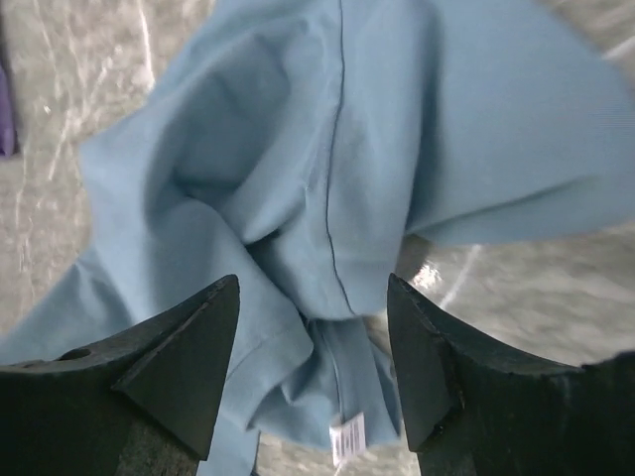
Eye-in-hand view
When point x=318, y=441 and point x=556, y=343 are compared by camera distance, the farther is point x=318, y=441.
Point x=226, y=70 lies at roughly 7.4 inches from the camera.
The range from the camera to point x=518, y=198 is 7.1 inches.
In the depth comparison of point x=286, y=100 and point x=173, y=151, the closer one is point x=173, y=151.
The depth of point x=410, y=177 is 6.9 inches.
